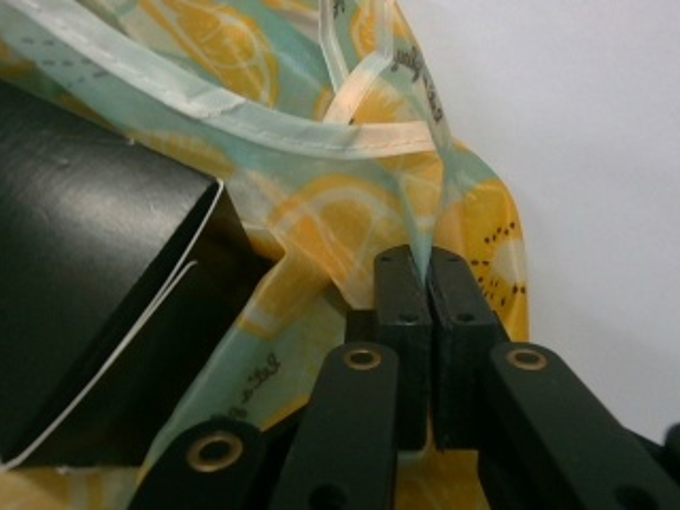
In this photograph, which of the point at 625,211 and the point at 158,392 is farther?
the point at 625,211

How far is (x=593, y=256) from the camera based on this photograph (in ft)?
0.419

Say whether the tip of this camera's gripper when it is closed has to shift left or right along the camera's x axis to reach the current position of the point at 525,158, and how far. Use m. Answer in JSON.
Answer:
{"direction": "right", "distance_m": 0.041}

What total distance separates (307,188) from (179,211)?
1.16 inches

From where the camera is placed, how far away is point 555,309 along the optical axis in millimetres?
122

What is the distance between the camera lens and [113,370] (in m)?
0.068

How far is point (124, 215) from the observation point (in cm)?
7.3

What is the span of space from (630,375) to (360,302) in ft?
0.251

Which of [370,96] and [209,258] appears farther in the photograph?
[370,96]

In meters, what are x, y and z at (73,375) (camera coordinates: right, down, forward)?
(-0.035, 0.016, 0.064)

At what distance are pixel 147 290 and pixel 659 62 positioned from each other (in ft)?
0.609

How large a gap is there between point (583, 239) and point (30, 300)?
131mm

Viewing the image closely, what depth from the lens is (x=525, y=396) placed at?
59 mm

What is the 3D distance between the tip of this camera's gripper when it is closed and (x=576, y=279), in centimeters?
5.1

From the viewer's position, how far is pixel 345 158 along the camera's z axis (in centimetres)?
9.6

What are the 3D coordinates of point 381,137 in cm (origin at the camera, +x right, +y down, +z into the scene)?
(0.9, -2.5, 9.7)

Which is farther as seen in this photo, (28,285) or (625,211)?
(625,211)

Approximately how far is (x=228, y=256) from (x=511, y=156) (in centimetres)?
9.9

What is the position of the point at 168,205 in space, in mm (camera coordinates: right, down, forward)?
(-26, -8, 74)

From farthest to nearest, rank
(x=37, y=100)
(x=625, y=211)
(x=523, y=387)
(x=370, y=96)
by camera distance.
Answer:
(x=625, y=211) > (x=370, y=96) > (x=37, y=100) > (x=523, y=387)

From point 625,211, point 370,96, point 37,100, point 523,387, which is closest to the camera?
point 523,387

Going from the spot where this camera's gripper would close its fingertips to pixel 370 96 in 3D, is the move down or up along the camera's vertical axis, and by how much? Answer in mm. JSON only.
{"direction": "up", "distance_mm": 43}

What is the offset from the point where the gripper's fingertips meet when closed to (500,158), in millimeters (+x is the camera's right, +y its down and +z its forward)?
(33, -37, 31)

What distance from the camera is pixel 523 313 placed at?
102 millimetres

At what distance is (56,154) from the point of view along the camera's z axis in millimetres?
79

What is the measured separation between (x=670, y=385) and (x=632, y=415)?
14 mm

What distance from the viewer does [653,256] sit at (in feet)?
0.418
